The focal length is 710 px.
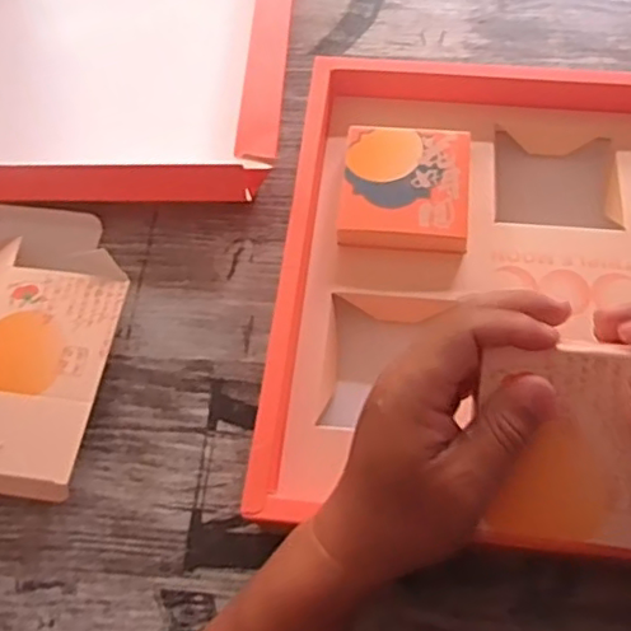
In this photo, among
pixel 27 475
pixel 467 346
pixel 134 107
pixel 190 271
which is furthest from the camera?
pixel 134 107

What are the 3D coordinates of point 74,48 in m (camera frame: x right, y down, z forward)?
(-0.216, -0.241, 0.619)

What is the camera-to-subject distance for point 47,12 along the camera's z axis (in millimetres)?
632

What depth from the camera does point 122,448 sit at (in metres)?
0.48

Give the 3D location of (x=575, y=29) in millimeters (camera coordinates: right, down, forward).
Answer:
(226, -249, 581)

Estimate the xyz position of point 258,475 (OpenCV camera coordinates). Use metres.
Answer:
(-0.030, 0.084, 0.407)

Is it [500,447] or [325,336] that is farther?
[325,336]

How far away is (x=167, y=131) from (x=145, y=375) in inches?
8.23

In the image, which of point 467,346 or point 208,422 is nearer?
point 467,346

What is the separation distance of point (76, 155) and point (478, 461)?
41.3cm

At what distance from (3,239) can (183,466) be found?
21.5 centimetres

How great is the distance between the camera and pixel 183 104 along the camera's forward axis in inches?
23.31

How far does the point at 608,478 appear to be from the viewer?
32.9 cm

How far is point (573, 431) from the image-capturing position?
0.33 meters

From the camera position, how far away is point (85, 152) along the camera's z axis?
573 millimetres

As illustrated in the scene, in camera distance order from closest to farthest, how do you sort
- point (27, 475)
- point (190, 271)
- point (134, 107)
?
point (27, 475), point (190, 271), point (134, 107)

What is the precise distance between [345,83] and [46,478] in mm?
327

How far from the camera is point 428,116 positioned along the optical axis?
0.52m

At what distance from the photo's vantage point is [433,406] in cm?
31.4

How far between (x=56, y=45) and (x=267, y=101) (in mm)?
223

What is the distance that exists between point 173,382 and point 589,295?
0.28 m

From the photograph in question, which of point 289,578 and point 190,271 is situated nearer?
point 289,578

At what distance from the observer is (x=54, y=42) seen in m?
0.62
